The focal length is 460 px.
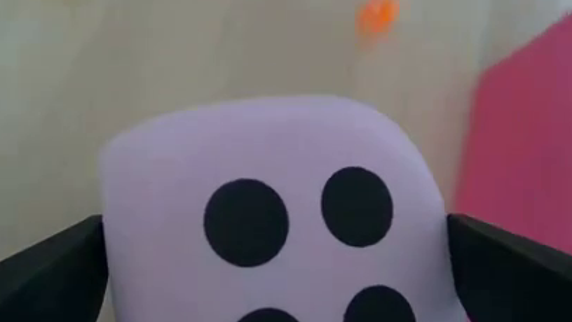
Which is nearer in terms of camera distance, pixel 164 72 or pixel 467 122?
pixel 164 72

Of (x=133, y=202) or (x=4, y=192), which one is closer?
(x=133, y=202)

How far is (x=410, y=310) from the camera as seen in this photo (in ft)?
0.334

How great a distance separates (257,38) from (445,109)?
4.35 inches

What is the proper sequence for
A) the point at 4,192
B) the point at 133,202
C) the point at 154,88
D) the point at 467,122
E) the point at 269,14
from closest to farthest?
1. the point at 133,202
2. the point at 4,192
3. the point at 154,88
4. the point at 269,14
5. the point at 467,122

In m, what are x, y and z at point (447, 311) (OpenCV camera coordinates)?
(0.035, 0.033, 0.104)

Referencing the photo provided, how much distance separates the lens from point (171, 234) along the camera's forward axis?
0.308 ft

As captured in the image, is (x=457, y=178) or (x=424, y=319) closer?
(x=424, y=319)

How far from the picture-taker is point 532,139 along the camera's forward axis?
0.219m

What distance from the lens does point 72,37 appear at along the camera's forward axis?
172 millimetres

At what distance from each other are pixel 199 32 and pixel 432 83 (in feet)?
0.421

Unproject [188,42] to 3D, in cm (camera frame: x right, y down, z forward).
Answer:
(-4.2, -5.1, 19.4)

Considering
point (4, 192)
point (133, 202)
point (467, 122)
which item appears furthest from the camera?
point (467, 122)

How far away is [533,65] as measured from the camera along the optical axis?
237 mm

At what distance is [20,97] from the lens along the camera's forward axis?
16.0 cm

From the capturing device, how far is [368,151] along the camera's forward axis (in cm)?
10.6

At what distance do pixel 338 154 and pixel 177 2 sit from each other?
128mm

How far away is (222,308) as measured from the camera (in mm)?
94

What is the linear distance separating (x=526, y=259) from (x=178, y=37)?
0.156m

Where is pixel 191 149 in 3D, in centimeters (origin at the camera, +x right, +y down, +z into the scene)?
(-2.1, -0.3, 9.8)

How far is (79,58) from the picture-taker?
0.564 feet

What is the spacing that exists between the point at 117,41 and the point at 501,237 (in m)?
0.154

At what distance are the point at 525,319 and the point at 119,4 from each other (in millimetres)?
175
